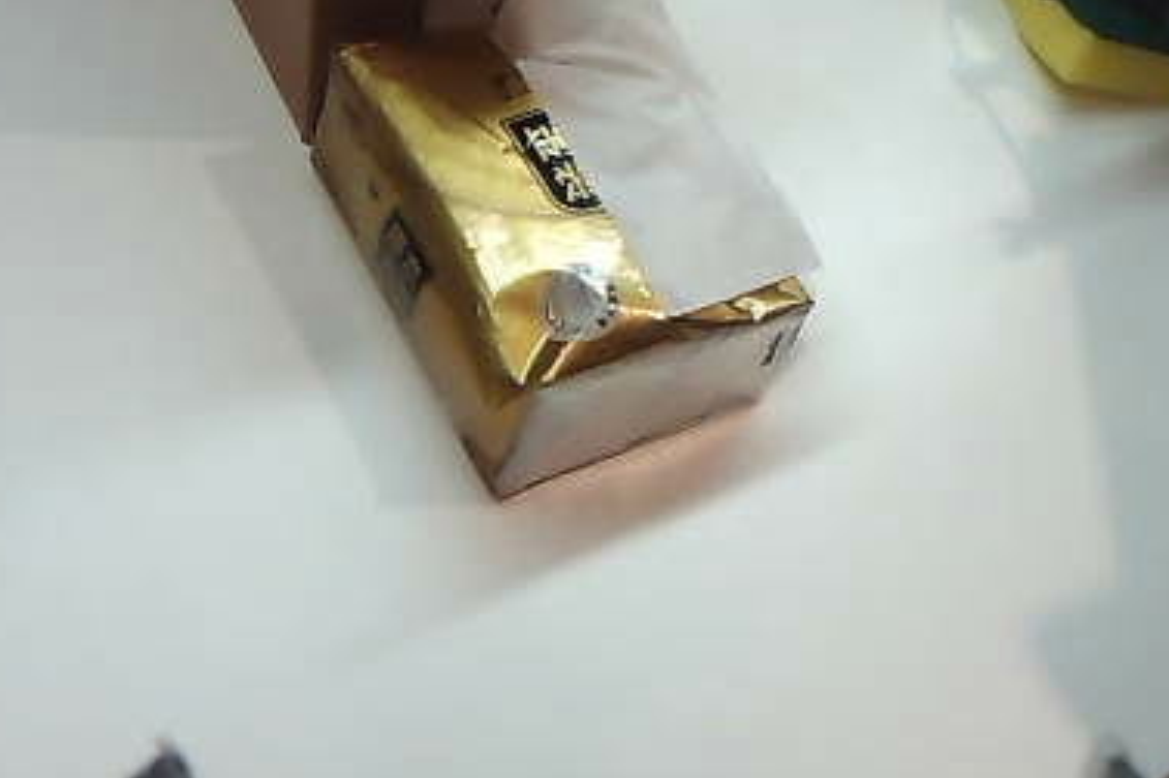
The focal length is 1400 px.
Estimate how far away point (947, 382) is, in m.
0.495
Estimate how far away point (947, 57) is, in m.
0.609
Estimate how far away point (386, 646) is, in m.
0.376
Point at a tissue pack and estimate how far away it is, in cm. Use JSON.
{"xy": [553, 351], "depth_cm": 38.2}
